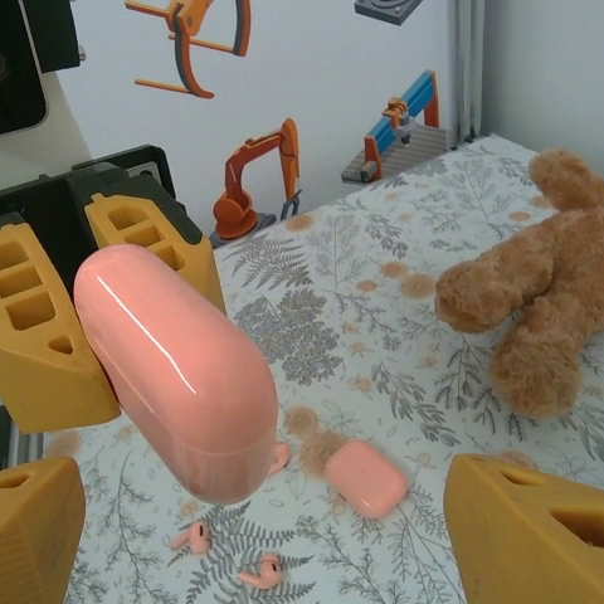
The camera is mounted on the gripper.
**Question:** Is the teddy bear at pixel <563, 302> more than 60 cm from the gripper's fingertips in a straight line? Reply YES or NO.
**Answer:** NO

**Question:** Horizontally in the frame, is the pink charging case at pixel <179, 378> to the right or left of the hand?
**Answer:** left

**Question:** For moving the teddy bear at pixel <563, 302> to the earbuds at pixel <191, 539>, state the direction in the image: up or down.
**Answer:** down

